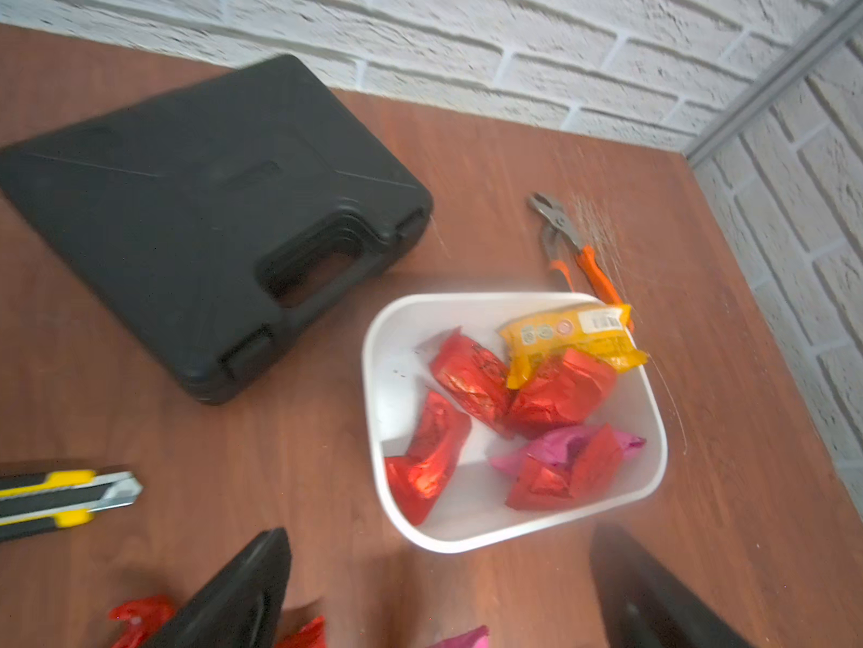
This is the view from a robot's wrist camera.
Question: Between the red packet @ column 420, row 471 and the red tea bag @ column 571, row 383, which lies closer to the gripper fingers? Answer in JSON.
Answer: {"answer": "red packet"}

Question: Along the tool's pointing axis, how far past the tip is the white storage box @ column 405, row 329 (cm)? Answer in JSON.
Answer: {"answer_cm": 20.1}

Question: Hey, is the black case @ column 193, row 196 within 15cm of your fingertips right now? Answer in JSON.
Answer: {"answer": false}

Question: to reach the white storage box @ column 405, row 329 do the jaws go right? Answer in JSON.
Answer: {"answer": false}

